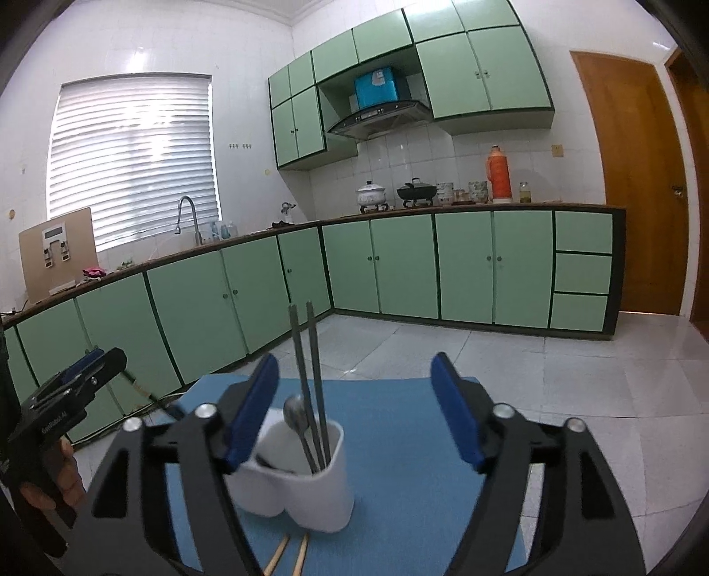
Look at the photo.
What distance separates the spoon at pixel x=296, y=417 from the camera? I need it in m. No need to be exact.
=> 0.2
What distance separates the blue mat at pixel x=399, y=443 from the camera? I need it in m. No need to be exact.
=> 0.3
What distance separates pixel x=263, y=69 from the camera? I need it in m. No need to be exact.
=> 2.0
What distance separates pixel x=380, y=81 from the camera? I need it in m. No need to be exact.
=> 1.6
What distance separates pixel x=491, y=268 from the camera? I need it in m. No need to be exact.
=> 1.4
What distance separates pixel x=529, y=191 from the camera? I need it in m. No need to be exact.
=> 1.2
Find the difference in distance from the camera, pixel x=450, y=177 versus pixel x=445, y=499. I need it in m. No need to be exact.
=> 1.7
